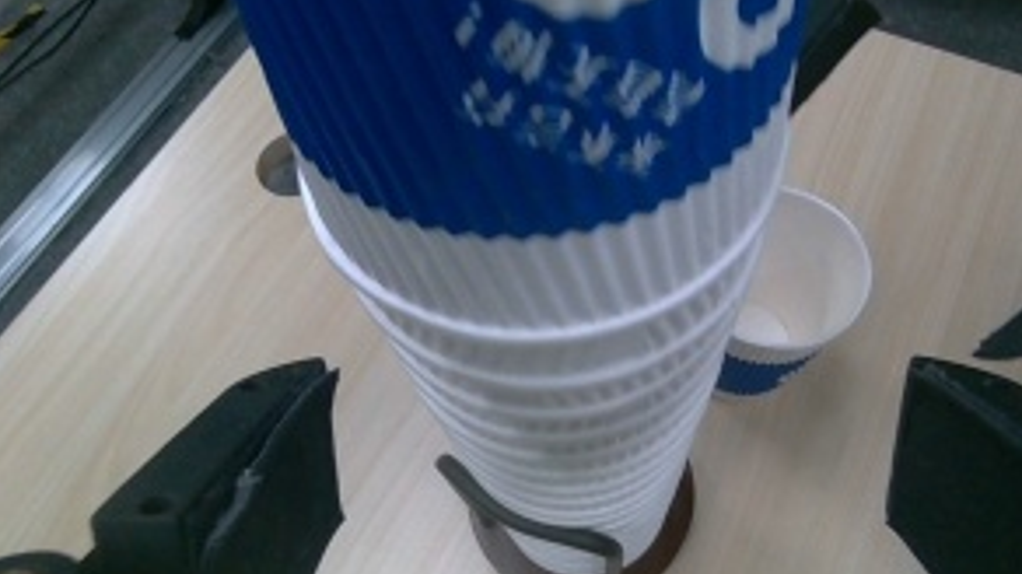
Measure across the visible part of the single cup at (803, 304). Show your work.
Actual size ≈ 8.1 cm
Edge pixels: (776, 386), (836, 210)
Size in pixels = sqrt((836 - 776)^2 + (386 - 210)^2) = 186 px
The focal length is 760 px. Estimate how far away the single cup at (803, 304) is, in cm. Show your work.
Depth = focal length * actual size / size in pixels = 760 * 8.1 / 186 = 33.1 cm
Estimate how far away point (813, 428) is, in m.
0.38
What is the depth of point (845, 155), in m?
0.45
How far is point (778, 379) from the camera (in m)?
0.35
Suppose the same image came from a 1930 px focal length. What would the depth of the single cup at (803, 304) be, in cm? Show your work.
Depth = focal length * actual size / size in pixels = 1930 * 8.1 / 186 = 84.0 cm
